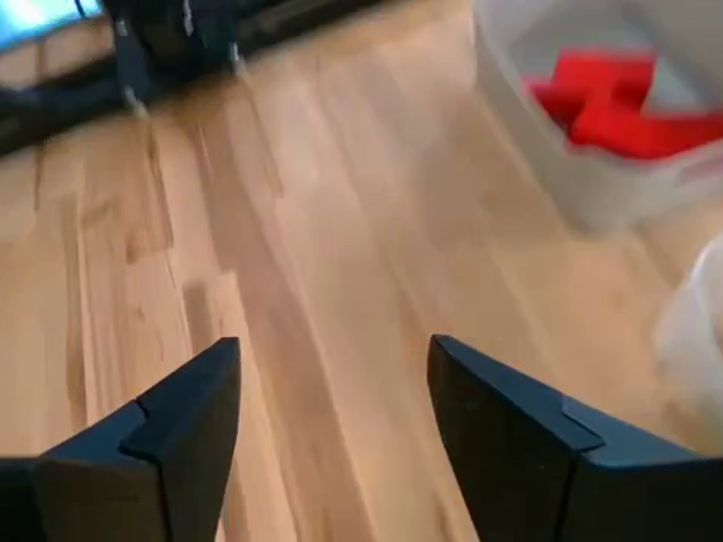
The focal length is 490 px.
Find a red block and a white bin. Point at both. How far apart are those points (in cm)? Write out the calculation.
Red block: pixel (648, 136), depth ~ 31.3 cm
White bin: pixel (722, 294), depth ~ 29.1 cm
Offset across the image ~ 10.5 cm
Depth offset = 31.3 - 29.1 = 2.2 cm
Distance = sqrt(offset across the image**2 + depth offset**2) = sqrt(10.5**2 + 2.2**2) = 10.7 cm
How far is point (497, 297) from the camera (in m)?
0.322
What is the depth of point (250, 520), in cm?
29.8
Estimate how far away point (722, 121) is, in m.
0.317
